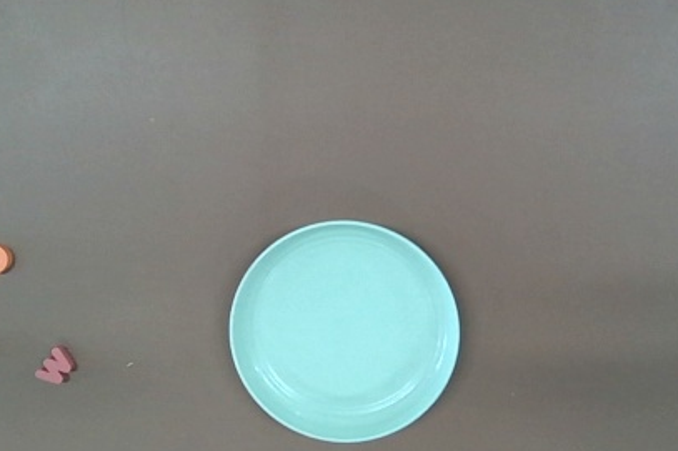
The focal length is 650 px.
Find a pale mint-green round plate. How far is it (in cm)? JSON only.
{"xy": [345, 312], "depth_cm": 57.1}
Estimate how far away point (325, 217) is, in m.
0.563
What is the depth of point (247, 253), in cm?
57.1
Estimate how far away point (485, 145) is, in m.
0.547
